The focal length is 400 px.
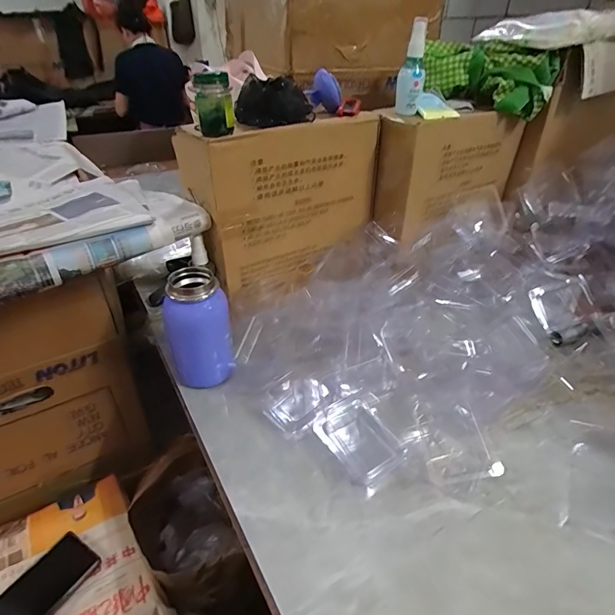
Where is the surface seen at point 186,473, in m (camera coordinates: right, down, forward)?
(-0.221, 0.302, 0.721)

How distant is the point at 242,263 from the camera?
59.5cm

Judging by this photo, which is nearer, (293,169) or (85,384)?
(293,169)

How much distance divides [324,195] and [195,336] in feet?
0.98

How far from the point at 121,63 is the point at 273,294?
204.4 centimetres

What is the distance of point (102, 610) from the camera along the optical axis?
53.5cm

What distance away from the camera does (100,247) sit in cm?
47.0

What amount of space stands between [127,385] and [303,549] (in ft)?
1.45

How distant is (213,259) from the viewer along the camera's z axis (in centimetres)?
58.8

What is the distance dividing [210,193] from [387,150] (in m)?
0.29

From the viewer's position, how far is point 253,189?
1.786 ft

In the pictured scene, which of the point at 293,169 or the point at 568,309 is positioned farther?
the point at 568,309

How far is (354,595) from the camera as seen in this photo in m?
0.32

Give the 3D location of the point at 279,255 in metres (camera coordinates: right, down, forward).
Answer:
(-0.044, -0.082, 0.623)

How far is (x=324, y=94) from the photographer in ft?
2.00

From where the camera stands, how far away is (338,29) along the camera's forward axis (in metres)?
0.72

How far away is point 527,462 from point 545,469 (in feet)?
0.06

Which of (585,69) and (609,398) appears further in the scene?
(585,69)

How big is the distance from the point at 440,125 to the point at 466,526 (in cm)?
53.2

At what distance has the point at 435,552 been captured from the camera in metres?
0.35

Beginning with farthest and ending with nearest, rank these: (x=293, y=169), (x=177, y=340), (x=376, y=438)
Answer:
1. (x=293, y=169)
2. (x=177, y=340)
3. (x=376, y=438)

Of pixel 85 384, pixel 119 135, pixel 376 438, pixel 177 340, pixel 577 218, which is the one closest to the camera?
pixel 376 438

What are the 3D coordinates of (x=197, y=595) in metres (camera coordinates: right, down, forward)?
(-0.165, 0.431, 0.593)
